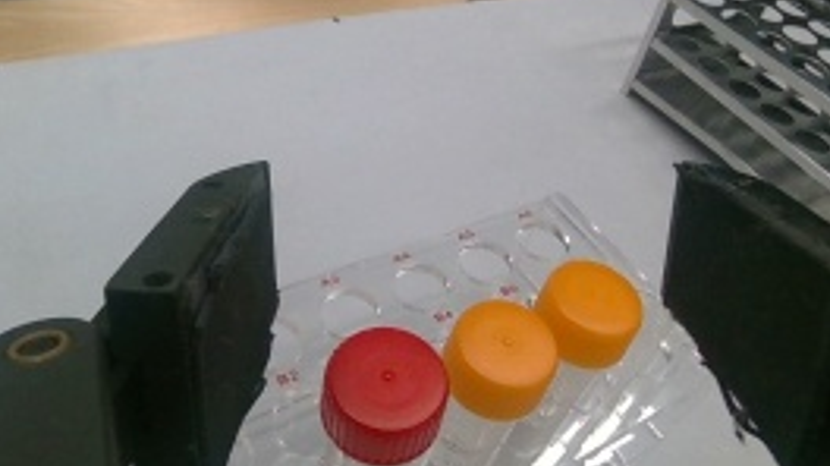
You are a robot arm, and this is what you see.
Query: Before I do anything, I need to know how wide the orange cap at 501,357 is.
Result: 2.0 centimeters
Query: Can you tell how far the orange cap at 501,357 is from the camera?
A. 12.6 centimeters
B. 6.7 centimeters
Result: A
